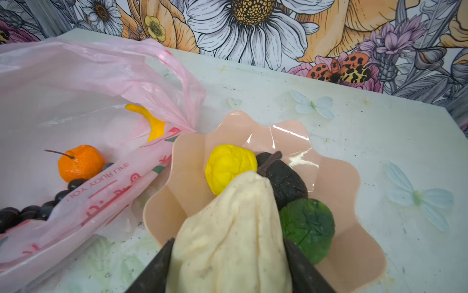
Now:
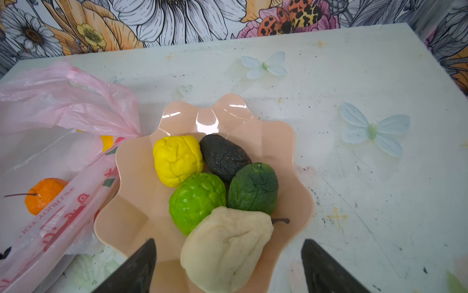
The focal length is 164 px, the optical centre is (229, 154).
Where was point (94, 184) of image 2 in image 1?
[148, 167]
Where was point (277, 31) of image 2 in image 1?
[325, 78]
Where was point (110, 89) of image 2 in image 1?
[189, 80]
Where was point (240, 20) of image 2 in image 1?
[296, 59]
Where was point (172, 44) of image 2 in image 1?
[226, 59]
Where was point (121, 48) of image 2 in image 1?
[177, 47]
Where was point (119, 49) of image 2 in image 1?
[175, 48]
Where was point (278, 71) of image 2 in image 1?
[325, 113]
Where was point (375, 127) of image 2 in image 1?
[420, 195]
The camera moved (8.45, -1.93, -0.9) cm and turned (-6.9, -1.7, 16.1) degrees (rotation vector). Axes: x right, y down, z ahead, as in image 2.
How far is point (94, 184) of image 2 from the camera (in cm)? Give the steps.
Match in image 1: (148, 167)
Lens distortion: small
With the camera's turn undone = (148, 167) rotated by (6.9, 1.7, -16.1) degrees = (159, 168)
Shift in x = 159 - 94 = 65 px
Pixels from centre = 159 - 229 = -70 px
Depth = (focal length × move right - pixels from centre × move ahead) / shift = (164 × 8.45 - (-70) × (-0.9)) / 65 = (1385.8 - 63) / 65 = 1322.8 / 65 = 20.4 cm
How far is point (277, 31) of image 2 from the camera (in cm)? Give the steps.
Match in image 1: (325, 78)
Lens distortion: small, but non-square pixels can throw off triangulation
Depth by eye ≈ 43.4 cm
